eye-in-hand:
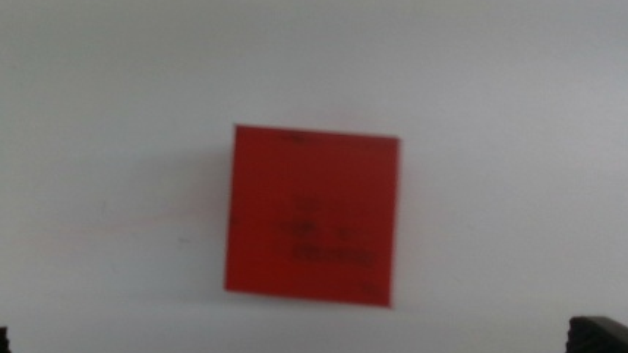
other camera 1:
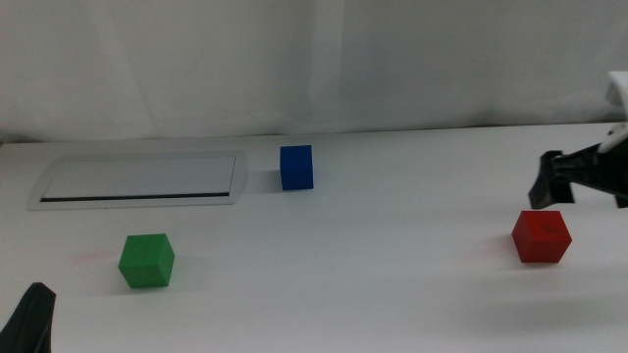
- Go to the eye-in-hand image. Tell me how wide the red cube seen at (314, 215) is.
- 4.9cm
